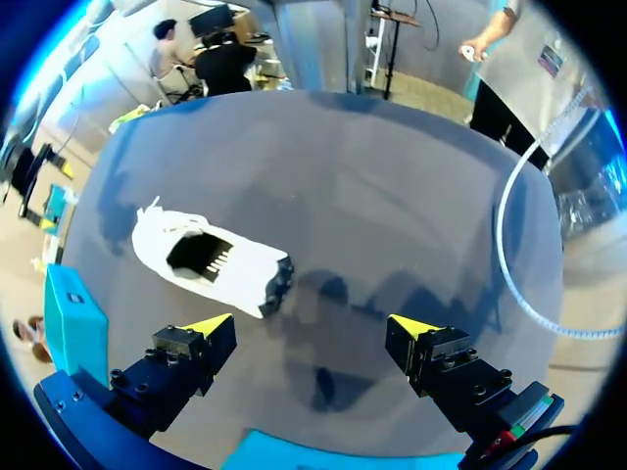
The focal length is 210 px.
Prompt: What distance separates the point at <267, 107> from the camera in cm? Reply in plain English.
Response: From the viewpoint of this photo, the point at <267, 107> is 37.5 centimeters away.

Prompt: Find the distance between the point at <294, 324> and the camera. (Unit: cm) Reply in plain English.
Response: The picture puts the point at <294, 324> at a depth of 24.9 centimeters.

Prompt: How much distance separates the camera from the point at <241, 369> in cm? Reply in plain English.
Response: The camera sees the point at <241, 369> at a depth of 23.6 centimeters.

Prompt: Next: the point at <281, 296> or the point at <365, 196>, which is closer to the camera? Reply in plain English.
Response: Of the point at <281, 296> and the point at <365, 196>, the lower depth value goes to the point at <281, 296>.

